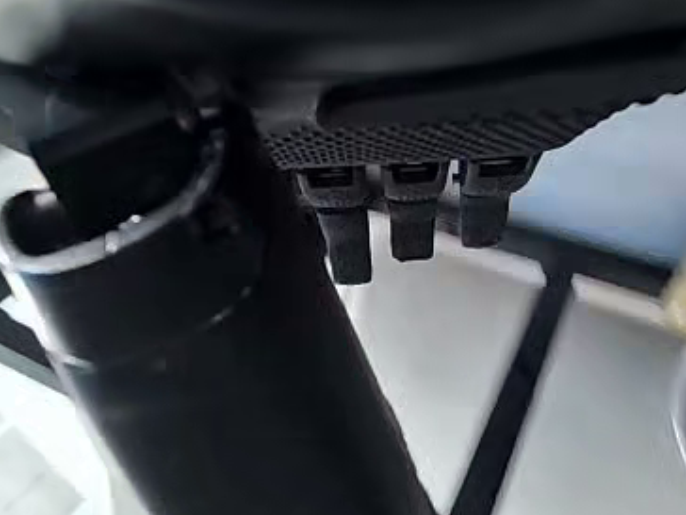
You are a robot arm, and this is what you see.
Question: The spot at pixel (257,376) to the spot at pixel (313,148), how far?
[A] 54 millimetres
[B] 36 millimetres
[C] 24 millimetres
[D] 82 millimetres
Answer: B

Question: The spot at pixel (411,502) to the spot at pixel (349,148), how far?
[A] 48 millimetres
[B] 28 millimetres
Answer: A

Question: The spot at pixel (232,427) to the spot at pixel (206,242), how far? Roughly is fine.
Answer: 19 millimetres

Question: Which of these is closer to the viewer: the spot at pixel (349,148) or the spot at pixel (206,242)?
[A] the spot at pixel (349,148)
[B] the spot at pixel (206,242)
Answer: B

Question: The spot at pixel (436,0) closer than 20 millimetres to the lens?
[A] Yes
[B] No
Answer: B

Question: Who is nearer to the camera, the spot at pixel (232,427) or the spot at pixel (313,148)?
[A] the spot at pixel (313,148)
[B] the spot at pixel (232,427)
Answer: B

Question: From the camera, how far is the spot at pixel (411,502)?
[A] 198 millimetres
[B] 116 millimetres
[C] 67 millimetres
[D] 339 millimetres
Answer: C

Question: Estimate the distance between the camera and the spot at pixel (257,376).
[A] 121 millimetres
[B] 56 millimetres
Answer: B

